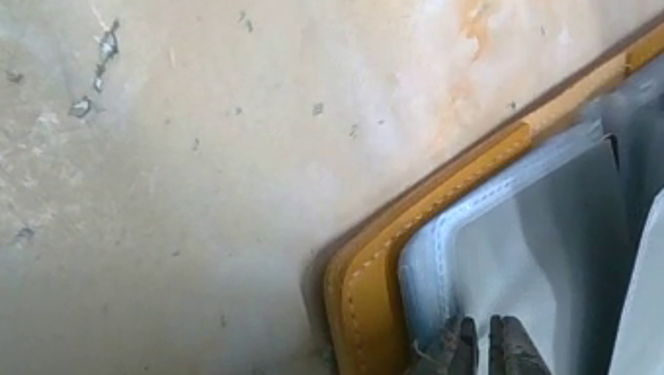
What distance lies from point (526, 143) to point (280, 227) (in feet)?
0.195

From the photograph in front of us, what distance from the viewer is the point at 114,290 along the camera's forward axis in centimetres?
10.4

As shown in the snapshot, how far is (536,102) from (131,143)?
0.092m

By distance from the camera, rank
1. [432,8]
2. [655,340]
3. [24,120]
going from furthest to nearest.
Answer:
[655,340] → [432,8] → [24,120]

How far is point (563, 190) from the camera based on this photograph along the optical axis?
16.8cm

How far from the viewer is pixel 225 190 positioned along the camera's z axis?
11.3 cm

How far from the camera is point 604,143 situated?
6.95 inches

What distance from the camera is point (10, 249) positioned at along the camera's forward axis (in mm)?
94

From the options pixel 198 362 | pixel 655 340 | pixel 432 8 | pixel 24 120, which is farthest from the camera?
pixel 655 340

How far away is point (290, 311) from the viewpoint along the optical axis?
12.6 centimetres

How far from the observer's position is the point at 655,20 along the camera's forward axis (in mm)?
203

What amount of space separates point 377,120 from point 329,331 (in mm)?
34

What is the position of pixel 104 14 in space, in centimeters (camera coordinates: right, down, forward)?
(-2.4, -1.9, 9.8)

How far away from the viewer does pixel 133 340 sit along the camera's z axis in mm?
107

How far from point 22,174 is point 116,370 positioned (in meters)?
0.027

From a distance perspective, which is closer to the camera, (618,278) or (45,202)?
(45,202)

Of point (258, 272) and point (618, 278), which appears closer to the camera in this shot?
point (258, 272)

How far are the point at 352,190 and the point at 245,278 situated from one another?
2.3cm

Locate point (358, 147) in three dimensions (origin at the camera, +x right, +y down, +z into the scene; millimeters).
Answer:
(4, -6, 130)

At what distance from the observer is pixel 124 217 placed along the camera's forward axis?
0.339ft

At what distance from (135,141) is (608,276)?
12.2 cm

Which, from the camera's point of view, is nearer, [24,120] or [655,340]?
[24,120]

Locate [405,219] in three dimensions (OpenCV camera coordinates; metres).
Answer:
(0.012, 0.005, 0.136)
